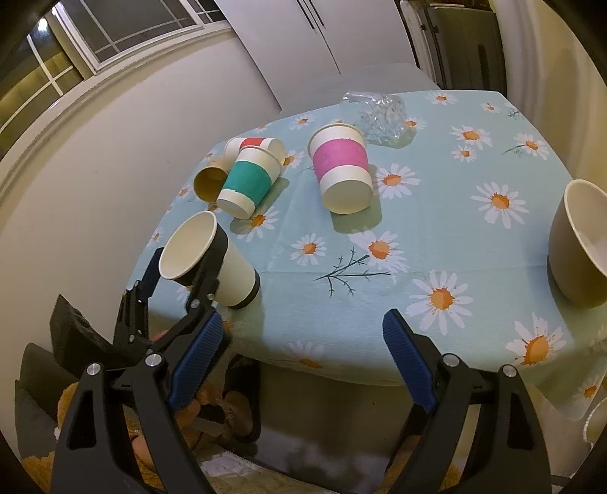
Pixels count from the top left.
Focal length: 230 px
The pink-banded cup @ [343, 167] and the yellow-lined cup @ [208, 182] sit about 0.27 m from each other.
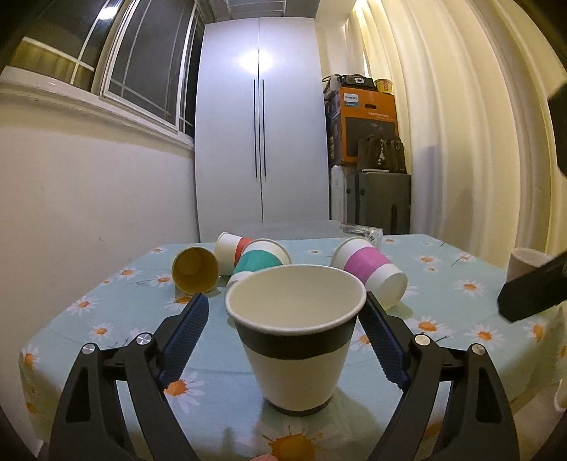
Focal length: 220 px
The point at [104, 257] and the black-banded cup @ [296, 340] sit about 0.84 m from each other.
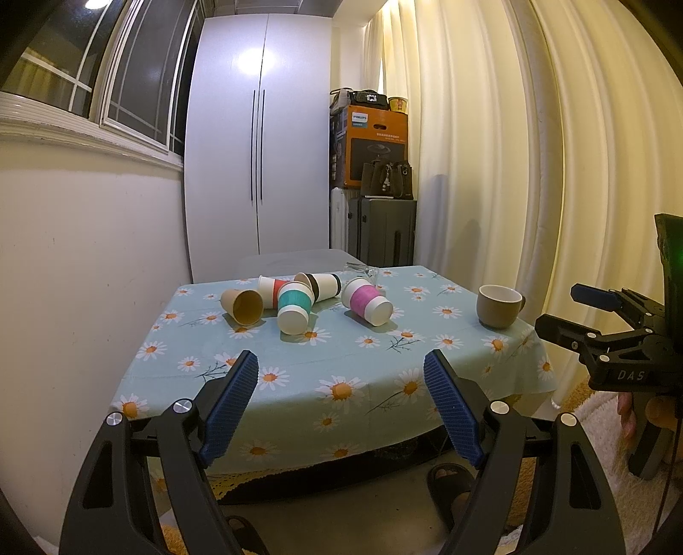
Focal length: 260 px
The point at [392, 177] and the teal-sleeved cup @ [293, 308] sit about 1.19 m from each other.
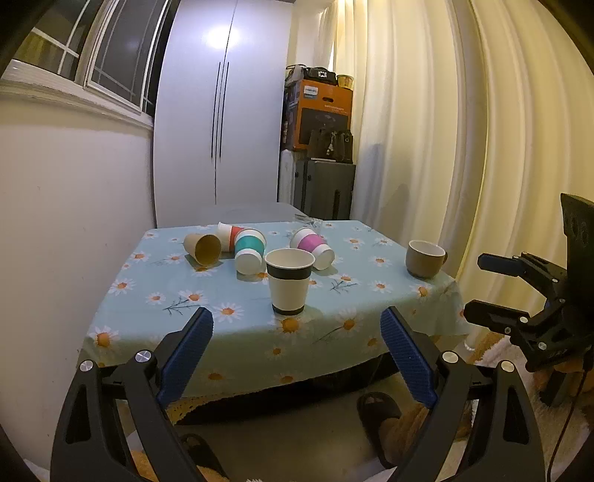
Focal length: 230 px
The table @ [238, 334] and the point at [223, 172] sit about 1.56 m from each other.
